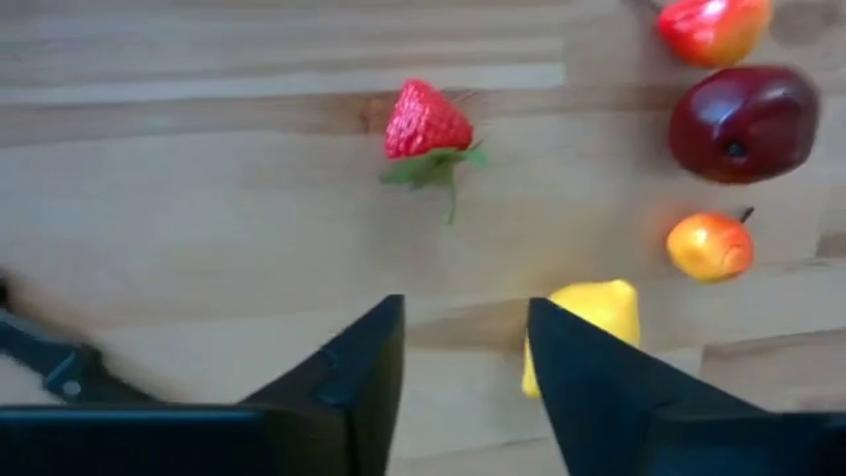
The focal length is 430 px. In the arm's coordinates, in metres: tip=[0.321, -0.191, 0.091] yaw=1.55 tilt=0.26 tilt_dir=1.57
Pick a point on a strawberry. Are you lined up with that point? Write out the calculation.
Strawberry: at (426, 122)
Going straight down, the gripper lands at: (402, 227)
Gap right in the picture ~ 0.004 m
Gap up in the picture ~ 0.044 m
Picture right, in the arm's axes = (cos(yaw), sin(yaw)) = (cos(1.55), sin(1.55)) = (0.021, 1.000)
Picture up, in the arm's axes = (-sin(yaw), cos(yaw)) = (-1.000, 0.021)
Move = gap right * picture right + gap up * picture up = 0.004 * (0.021, 1.000) + 0.044 * (-1.000, 0.021) = (-0.044, 0.005) m
Goal = tip + move = (0.321, -0.191) + (-0.044, 0.005) = (0.277, -0.186) m
Length of the move = sqrt((-0.044)**2 + 0.005**2) = 0.044 m
Lined up (within 0.02 m)? 0.044 >= 0.02, so no
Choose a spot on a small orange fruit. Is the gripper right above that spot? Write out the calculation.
Small orange fruit: at (710, 247)
Going straight down, the gripper lands at: (402, 227)
Gap right in the picture ~ 0.126 m
Gap up in the picture ~ -0.008 m
Picture right, in the arm's axes = (cos(yaw), sin(yaw)) = (cos(1.55), sin(1.55)) = (0.021, 1.000)
Picture up, in the arm's axes = (-sin(yaw), cos(yaw)) = (-1.000, 0.021)
Move = gap right * picture right + gap up * picture up = 0.126 * (0.021, 1.000) + (-0.008) * (-1.000, 0.021) = (0.011, 0.126) m
Goal = tip + move = (0.321, -0.191) + (0.011, 0.126) = (0.332, -0.065) m
Length of the move = sqrt(0.011**2 + 0.126**2) = 0.126 m
Lined up (within 0.02 m)? 0.126 >= 0.02, so no
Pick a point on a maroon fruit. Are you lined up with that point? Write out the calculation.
Maroon fruit: at (743, 122)
Going straight down, the gripper lands at: (402, 227)
Gap right in the picture ~ 0.113 m
Gap up in the picture ~ 0.044 m
Picture right, in the arm's axes = (cos(yaw), sin(yaw)) = (cos(1.55), sin(1.55)) = (0.021, 1.000)
Picture up, in the arm's axes = (-sin(yaw), cos(yaw)) = (-1.000, 0.021)
Move = gap right * picture right + gap up * picture up = 0.113 * (0.021, 1.000) + 0.044 * (-1.000, 0.021) = (-0.042, 0.114) m
Goal = tip + move = (0.321, -0.191) + (-0.042, 0.114) = (0.279, -0.077) m
Length of the move = sqrt((-0.042)**2 + 0.114**2) = 0.121 m
Lined up (within 0.02 m)? 0.121 >= 0.02, so no
